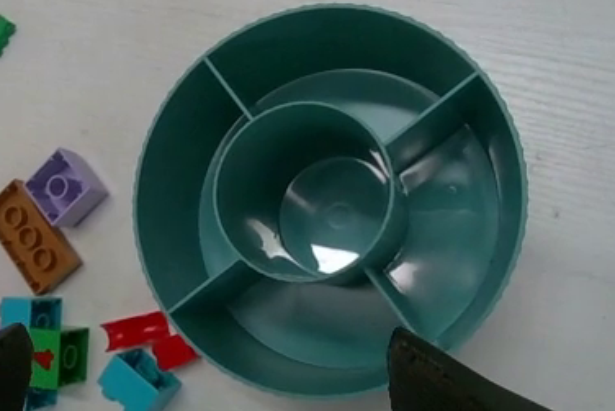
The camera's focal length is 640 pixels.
To hold on to the block at (35,244) for as long as possible while panning, which way should the camera go, left or right?
=> Left
Should someone behind the camera, looking the same way, grab the purple brick at (64,187) with their right or left hand to avoid reaching across their body?
=> Left
